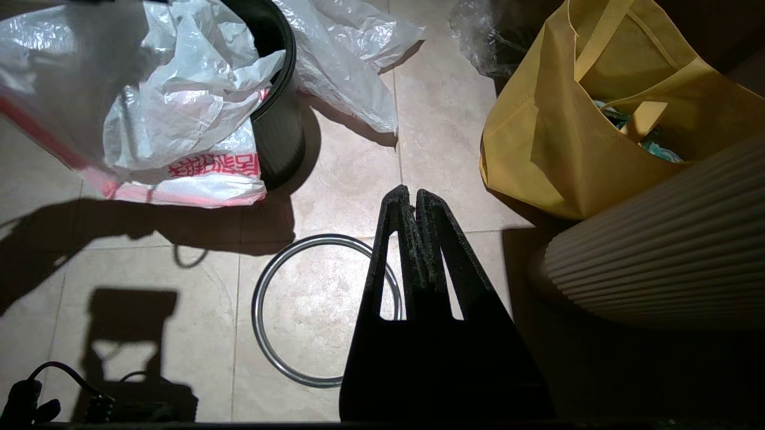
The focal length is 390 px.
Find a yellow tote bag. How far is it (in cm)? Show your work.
Position in the image: (612, 55)
Endpoints: (538, 206), (685, 41)
Span in the image = sqrt((685 - 538)^2 + (206 - 41)^2) = 221 px
True span: about 30.2 cm
Distance from the camera = focal length * true span / span in the image = 390 * 30.2 / 221 = 53.3 cm
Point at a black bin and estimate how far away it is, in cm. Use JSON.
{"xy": [277, 127], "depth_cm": 54.9}
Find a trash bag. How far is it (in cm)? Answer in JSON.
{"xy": [351, 39], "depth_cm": 75.2}
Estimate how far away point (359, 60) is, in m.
0.704
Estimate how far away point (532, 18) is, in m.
0.783
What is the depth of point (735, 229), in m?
0.311
